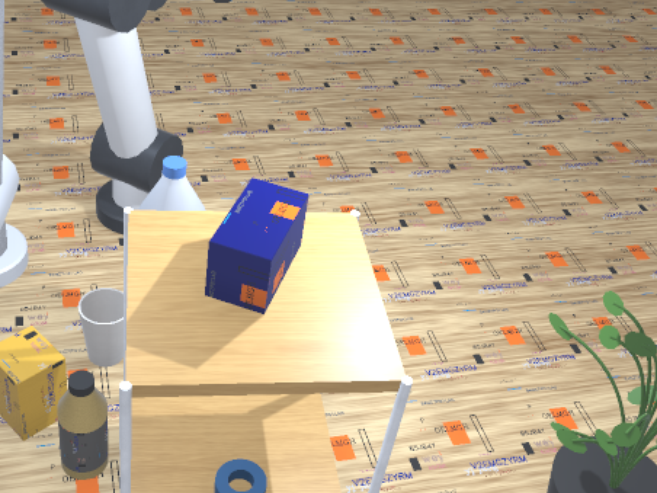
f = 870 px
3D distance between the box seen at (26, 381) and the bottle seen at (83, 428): 3.9 inches
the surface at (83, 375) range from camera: 39.3 inches
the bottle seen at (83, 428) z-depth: 39.5 inches
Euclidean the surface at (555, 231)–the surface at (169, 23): 41.1 inches
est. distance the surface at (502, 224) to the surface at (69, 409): 35.7 inches
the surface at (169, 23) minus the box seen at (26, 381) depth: 40.4 inches
